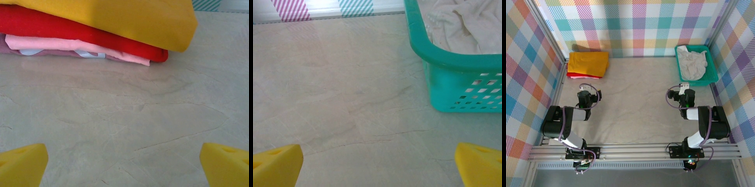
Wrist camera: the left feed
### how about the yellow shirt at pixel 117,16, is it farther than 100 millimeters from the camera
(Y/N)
Y.

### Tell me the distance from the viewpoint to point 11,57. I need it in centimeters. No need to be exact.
24 centimeters.

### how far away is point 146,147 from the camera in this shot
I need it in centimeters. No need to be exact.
16 centimeters.

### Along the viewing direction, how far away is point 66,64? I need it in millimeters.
231 millimeters.

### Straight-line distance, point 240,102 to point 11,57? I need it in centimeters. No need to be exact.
34 centimeters.

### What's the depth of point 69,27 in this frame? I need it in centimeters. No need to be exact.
19 centimeters.

